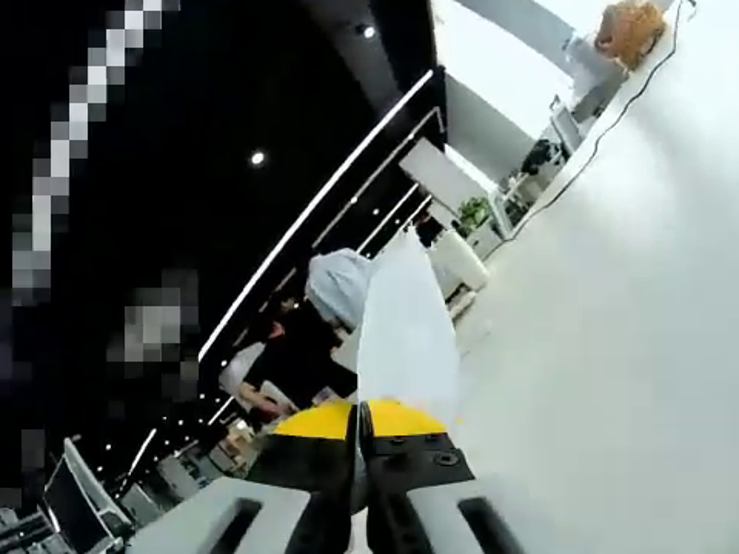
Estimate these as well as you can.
Q1. In this image, which is closer: the spot at pixel x=461, y=20 or the white printer at x=458, y=262? Return JSON.
A1. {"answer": "white printer at x=458, y=262"}

Q2. Depth check: which is nearer the camera, the spot at pixel x=220, y=430 or the spot at pixel x=342, y=19? Return JSON.
A2. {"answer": "spot at pixel x=342, y=19"}

Q3. How distant is the spot at pixel x=545, y=422 from the white printer at x=458, y=262? Report lengths in centimeters. Return JSON.
A3. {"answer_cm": 56}

